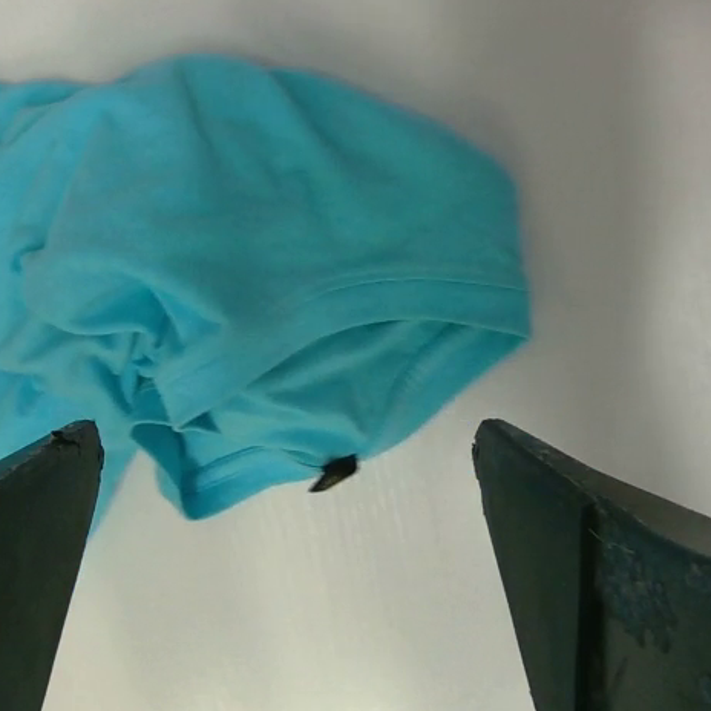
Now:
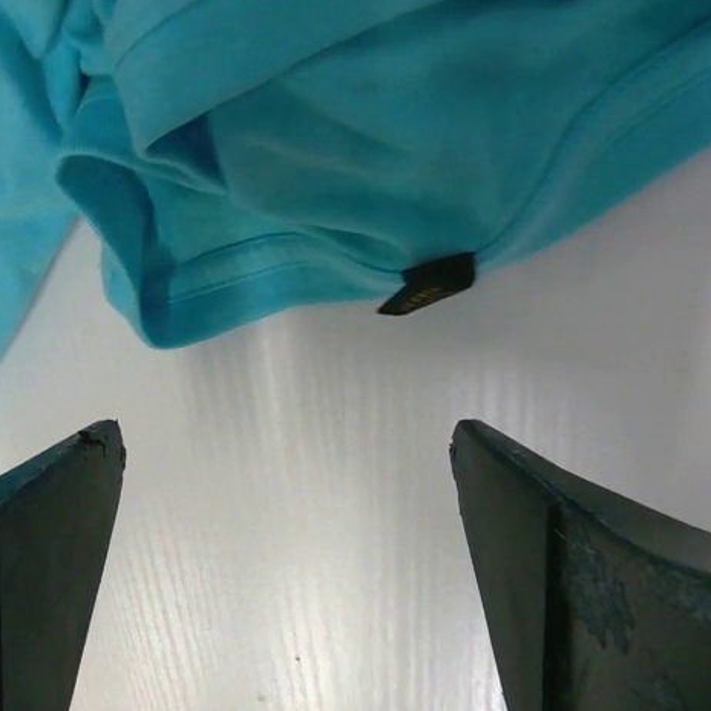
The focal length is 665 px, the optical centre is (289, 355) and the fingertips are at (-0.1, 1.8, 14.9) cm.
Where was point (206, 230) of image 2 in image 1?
[214, 449]
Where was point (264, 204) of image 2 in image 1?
[243, 438]
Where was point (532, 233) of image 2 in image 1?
[386, 440]
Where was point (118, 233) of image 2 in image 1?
[163, 455]
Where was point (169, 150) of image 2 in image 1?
[191, 425]
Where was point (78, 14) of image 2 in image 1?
[137, 354]
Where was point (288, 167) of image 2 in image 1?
[252, 423]
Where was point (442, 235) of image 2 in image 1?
[336, 448]
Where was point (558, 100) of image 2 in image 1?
[386, 372]
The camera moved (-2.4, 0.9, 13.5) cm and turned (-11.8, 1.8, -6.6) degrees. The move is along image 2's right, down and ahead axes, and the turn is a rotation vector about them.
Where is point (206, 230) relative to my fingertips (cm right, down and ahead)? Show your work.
Match in image 1: (214, 449)
Lens distortion: small
Without the rotation = (214, 449) rotated by (11.8, -1.8, 6.6) degrees = (191, 301)
Shift in y = 301 - 230 = 71 px
Pixels from centre = 301 - 355 = -54 px
Depth = (focal length * move down - pixels from centre * move ahead) / shift = (665 * 0.9 - (-54) * 13.5) / 71 = (598.5 - (-729)) / 71 = 1327.5 / 71 = 18.7 cm
Right of the camera = (x - centre x) * depth / focal length = (206 - 289) * 18.7 / 665 = -2.3 cm
Down from the camera = (y - centre y) * depth / focal length = (230 - 355) * 18.7 / 665 = -3.5 cm
From the fingertips = (right, down, depth) - fingertips = (-2.3, -3.5, 18.7) - (-0.1, 1.8, 14.9) = (-2.2, -5.3, 3.8) cm
Between the fingers? no
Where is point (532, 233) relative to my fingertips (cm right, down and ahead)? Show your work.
Match in image 1: (386, 440)
Lens distortion: small
Without the rotation = (386, 440) rotated by (11.8, -1.8, 6.6) degrees = (362, 312)
Shift in x = 362 - 532 = -170 px
Pixels from centre = 362 - 289 = 73 px
Depth = (focal length * move right - pixels from centre * move ahead) / shift = (665 * (-2.4) - 73 * 13.5) / (-170) = (-1596 - 985.5) / (-170) = -2581.5 / (-170) = 15.2 cm
Right of the camera = (x - centre x) * depth / focal length = (532 - 289) * 15.2 / 665 = 5.6 cm
Down from the camera = (y - centre y) * depth / focal length = (233 - 355) * 15.2 / 665 = -2.8 cm
From the fingertips = (right, down, depth) - fingertips = (5.6, -2.8, 15.2) - (-0.1, 1.8, 14.9) = (5.7, -4.6, 0.3) cm
Between the fingers? no
